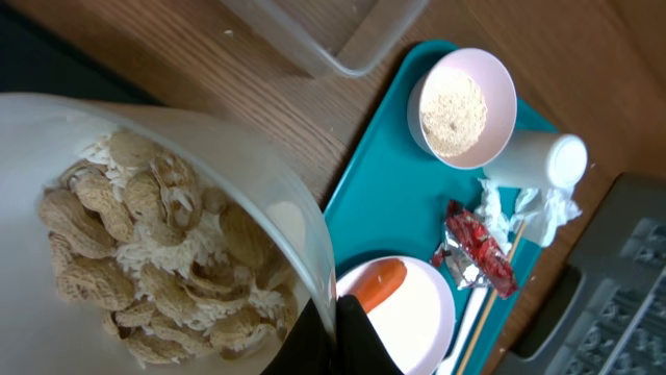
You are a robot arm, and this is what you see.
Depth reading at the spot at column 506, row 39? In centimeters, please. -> 40.1 centimetres.
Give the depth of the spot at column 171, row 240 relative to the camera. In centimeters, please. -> 10.7 centimetres.
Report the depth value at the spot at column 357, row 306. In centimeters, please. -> 8.3 centimetres.
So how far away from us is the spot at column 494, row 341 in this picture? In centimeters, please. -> 45.1 centimetres.
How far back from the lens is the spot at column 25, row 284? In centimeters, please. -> 10.5 centimetres.
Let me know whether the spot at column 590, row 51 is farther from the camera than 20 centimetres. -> Yes.
